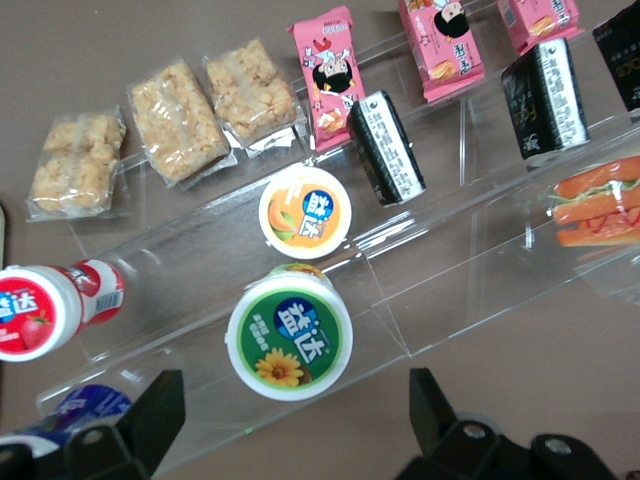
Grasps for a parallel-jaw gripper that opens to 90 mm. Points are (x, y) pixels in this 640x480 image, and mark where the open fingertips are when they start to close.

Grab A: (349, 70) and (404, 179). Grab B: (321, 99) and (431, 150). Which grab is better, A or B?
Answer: B

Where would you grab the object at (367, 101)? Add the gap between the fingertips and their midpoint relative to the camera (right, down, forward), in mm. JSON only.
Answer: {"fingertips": [[349, 170], [413, 142]], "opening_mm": 52, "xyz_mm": [42, -62, 284]}

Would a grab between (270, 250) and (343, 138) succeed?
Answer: No

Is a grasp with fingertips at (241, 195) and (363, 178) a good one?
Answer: Yes

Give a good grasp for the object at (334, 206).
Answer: [[239, 190], [373, 199]]

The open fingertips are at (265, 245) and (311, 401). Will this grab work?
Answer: Yes

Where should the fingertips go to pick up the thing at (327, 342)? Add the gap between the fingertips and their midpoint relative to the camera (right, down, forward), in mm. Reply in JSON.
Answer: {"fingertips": [[216, 309], [365, 334]], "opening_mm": 77, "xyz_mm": [-17, 41, 196]}

